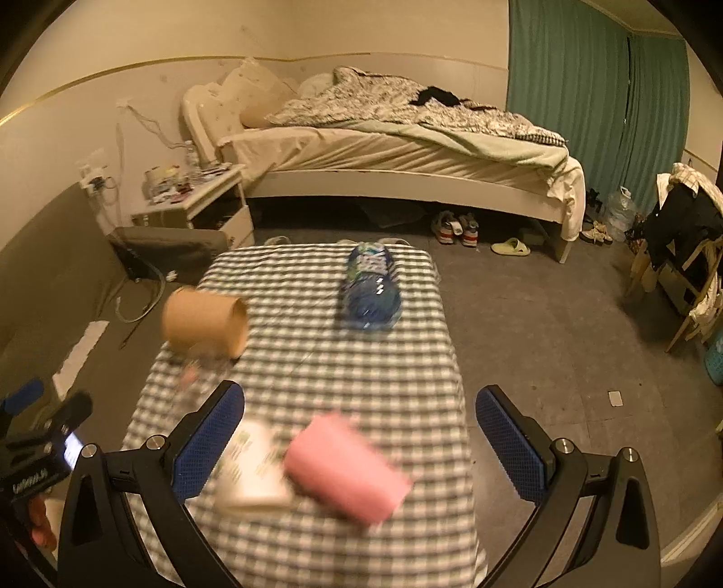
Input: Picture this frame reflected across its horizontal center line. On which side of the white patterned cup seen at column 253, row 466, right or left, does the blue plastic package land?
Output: right
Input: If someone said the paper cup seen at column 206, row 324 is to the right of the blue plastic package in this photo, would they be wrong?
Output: yes
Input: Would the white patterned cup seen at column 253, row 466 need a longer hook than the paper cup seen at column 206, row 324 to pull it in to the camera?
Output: no
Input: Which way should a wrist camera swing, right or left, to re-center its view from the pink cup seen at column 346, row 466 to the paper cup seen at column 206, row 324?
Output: left
